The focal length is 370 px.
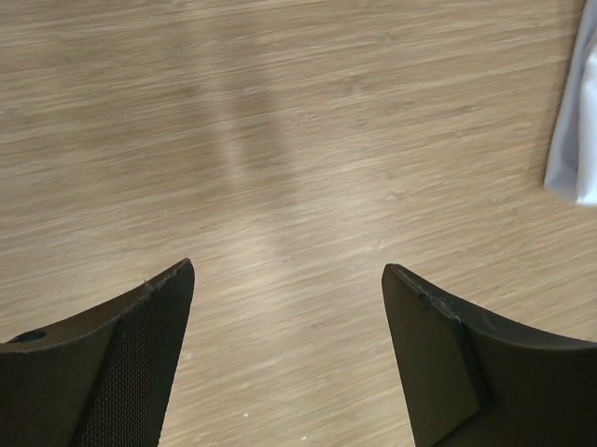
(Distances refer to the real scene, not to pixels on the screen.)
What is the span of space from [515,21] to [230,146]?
22.2 cm

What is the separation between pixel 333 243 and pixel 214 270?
0.282 feet

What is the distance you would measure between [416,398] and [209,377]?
0.195 meters

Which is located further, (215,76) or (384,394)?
(384,394)

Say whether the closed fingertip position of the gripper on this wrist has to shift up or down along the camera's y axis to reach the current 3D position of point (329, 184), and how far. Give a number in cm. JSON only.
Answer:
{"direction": "up", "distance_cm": 4.6}

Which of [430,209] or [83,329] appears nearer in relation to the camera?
[83,329]

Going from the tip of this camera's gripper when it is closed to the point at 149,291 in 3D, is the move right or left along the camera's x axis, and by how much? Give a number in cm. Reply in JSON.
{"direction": "left", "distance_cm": 4.1}

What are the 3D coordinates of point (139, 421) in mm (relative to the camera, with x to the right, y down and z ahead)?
(-42, 51, 95)

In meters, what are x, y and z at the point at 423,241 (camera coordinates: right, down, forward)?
(0.098, 0.013, 0.287)

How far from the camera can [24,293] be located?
0.715 ft

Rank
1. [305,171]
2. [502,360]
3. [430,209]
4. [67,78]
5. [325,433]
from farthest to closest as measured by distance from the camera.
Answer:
[325,433] > [430,209] > [305,171] > [67,78] > [502,360]

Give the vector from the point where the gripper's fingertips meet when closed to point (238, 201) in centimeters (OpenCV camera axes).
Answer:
(-3.6, -3.4, 9.0)

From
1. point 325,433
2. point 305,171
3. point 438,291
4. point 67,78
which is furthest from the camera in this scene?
point 325,433

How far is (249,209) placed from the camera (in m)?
0.242

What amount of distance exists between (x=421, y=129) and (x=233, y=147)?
0.439 feet

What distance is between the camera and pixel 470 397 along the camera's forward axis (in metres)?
0.078

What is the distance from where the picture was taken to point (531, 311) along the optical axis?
0.342 metres

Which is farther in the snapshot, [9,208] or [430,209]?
[430,209]

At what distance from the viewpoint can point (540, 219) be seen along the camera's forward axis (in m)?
0.315

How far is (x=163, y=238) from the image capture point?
0.762 ft

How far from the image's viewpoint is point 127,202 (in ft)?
0.723

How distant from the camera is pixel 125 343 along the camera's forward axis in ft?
0.284

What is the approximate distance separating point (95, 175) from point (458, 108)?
247mm

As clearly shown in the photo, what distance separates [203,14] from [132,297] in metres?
0.174

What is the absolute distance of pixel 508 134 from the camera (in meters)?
0.283

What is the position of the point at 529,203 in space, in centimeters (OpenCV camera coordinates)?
(19.4, -1.9, 30.7)

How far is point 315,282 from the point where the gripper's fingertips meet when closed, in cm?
12.4
